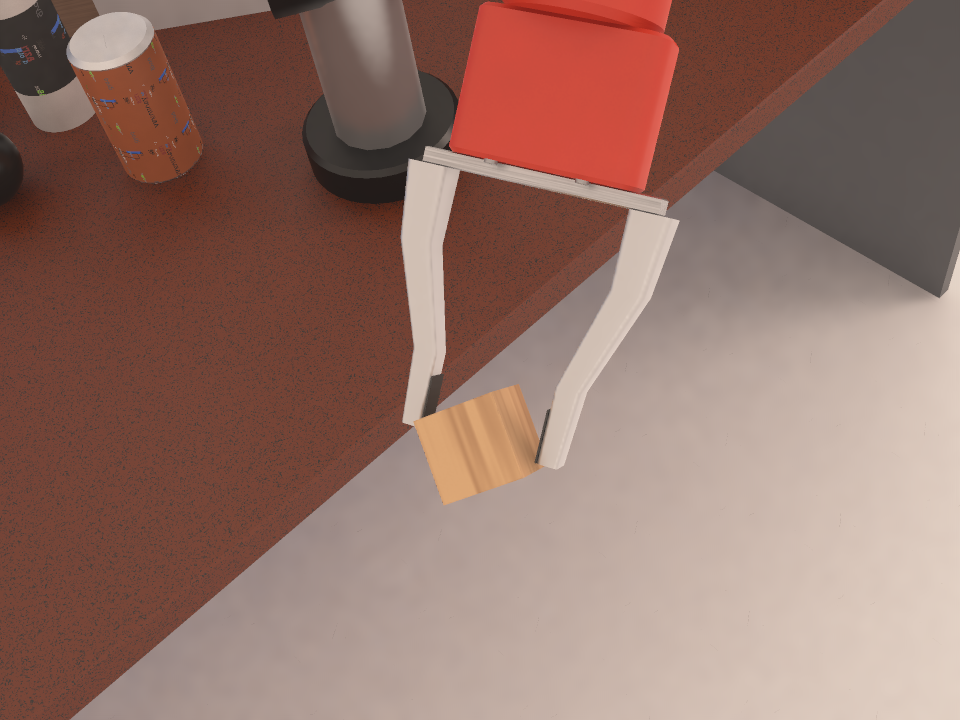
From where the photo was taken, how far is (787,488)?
4.534 feet

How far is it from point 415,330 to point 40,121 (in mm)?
683

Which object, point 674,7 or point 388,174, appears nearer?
point 388,174

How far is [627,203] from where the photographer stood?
0.399m

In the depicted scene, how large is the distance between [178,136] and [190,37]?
18.1 centimetres

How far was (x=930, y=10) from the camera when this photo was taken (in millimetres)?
1241

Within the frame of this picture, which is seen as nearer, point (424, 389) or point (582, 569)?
point (424, 389)

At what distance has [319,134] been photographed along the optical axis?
0.893m

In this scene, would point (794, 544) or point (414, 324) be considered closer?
point (414, 324)

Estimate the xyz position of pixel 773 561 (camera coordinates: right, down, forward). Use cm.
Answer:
(33.5, 23.0, 132.9)

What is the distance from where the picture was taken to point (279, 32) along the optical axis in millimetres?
1034

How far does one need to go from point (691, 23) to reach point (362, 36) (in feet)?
1.034

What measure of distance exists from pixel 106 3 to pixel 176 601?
58.2 cm

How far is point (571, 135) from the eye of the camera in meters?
0.396

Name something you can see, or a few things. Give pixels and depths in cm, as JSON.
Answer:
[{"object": "can", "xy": [135, 96], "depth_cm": 86.3}]

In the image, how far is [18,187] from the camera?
36.61 inches

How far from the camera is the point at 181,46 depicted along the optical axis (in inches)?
40.96

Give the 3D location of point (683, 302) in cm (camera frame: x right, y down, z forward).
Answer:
(27.4, -7.7, 156.8)
